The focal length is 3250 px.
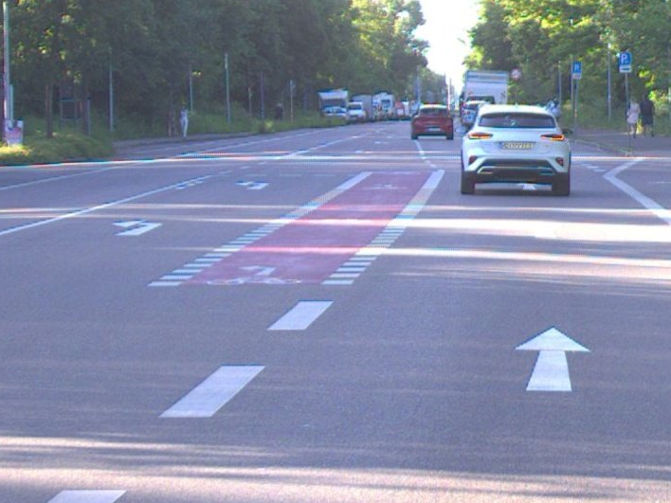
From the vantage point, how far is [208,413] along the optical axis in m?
15.9

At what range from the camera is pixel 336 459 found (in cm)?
1388

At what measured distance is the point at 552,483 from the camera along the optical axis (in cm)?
1309

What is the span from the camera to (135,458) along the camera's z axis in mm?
14007

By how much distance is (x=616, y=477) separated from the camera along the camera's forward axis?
13347mm

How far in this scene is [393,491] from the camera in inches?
504

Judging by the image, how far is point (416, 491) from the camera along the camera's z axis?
12.8 m

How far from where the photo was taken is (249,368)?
18.4 m
